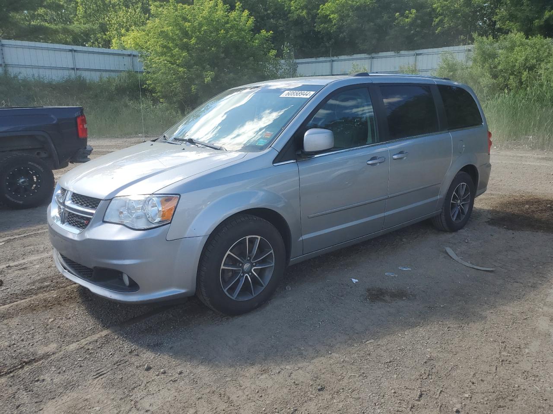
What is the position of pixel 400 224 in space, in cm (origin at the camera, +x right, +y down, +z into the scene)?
(137, 19, 527)

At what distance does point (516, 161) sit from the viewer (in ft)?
37.2

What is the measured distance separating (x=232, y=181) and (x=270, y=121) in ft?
2.98

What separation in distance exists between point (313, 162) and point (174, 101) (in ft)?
65.1

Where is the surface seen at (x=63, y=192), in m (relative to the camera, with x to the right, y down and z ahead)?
(-1.81, -0.12, 4.08)

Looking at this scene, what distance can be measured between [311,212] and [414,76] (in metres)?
2.49

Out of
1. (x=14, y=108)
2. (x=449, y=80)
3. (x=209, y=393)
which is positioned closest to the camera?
(x=209, y=393)

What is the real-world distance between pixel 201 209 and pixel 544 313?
2895 mm

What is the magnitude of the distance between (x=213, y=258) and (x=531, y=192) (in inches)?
268

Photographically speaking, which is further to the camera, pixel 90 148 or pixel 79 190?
pixel 90 148

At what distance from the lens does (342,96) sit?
15.2 feet

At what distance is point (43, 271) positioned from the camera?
481cm

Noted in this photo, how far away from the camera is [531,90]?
49.6 feet

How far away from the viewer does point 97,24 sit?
1731 inches

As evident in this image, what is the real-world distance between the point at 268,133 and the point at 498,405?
2.69 m

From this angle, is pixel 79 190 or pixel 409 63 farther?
pixel 409 63

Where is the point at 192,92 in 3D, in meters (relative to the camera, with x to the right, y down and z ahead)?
(-3.87, -5.34, 22.17)

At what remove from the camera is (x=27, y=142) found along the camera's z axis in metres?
7.25

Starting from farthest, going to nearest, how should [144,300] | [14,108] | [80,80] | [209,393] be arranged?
[80,80]
[14,108]
[144,300]
[209,393]

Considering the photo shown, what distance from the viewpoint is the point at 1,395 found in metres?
2.90

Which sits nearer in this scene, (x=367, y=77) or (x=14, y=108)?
(x=367, y=77)

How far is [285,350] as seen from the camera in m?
3.38

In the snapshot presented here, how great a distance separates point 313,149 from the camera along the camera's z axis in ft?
13.3
